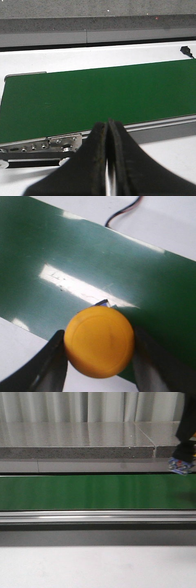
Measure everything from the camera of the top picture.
The picture puts the white tabletop at (188, 154) at a depth of 15.0 in.
In camera coordinates, the spot at (81, 170) has a depth of 2.6 in.
The depth at the spot at (89, 170) is 2.6 in.
The spot at (55, 94) lies at roughly 14.9 in from the camera.
In this image, the depth of the spot at (194, 127) is roughly 15.1 in.
